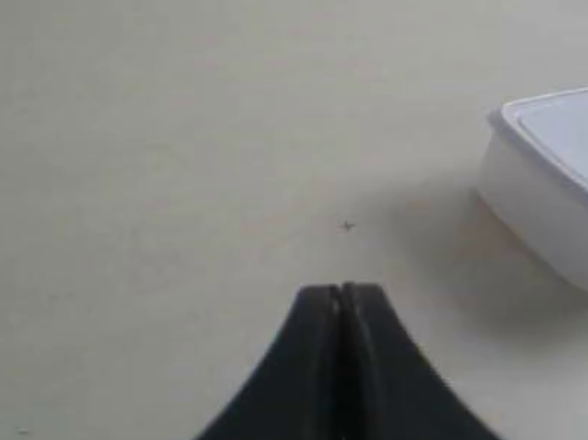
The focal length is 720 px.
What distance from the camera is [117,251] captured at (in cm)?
39.8

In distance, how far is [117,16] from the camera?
0.617 meters

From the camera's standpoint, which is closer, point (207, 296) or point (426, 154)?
point (207, 296)

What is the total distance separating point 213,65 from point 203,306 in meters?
0.263

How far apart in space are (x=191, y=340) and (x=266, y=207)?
0.114 metres

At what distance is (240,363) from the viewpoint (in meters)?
0.354

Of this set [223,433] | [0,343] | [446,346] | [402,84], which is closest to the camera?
[223,433]

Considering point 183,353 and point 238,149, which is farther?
point 238,149

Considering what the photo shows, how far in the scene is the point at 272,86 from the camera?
1.868 feet

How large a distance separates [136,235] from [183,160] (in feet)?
0.260

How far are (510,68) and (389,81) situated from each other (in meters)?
0.147

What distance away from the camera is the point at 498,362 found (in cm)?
38.1

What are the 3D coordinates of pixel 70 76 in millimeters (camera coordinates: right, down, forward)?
(-161, -104, 529)

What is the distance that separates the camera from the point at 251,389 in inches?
3.40

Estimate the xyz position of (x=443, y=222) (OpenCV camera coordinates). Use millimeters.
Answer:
(97, 2, 468)

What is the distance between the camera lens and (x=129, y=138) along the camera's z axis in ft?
1.576

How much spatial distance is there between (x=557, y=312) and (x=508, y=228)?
0.238ft

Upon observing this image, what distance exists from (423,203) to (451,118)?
0.128m

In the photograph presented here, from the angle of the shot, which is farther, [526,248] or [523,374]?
[526,248]

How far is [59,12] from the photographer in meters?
0.605

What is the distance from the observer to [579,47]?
75.8cm

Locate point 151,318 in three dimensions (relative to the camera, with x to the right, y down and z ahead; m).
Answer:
(-0.069, 0.047, 0.367)

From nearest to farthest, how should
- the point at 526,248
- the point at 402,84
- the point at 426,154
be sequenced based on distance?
the point at 526,248 → the point at 426,154 → the point at 402,84
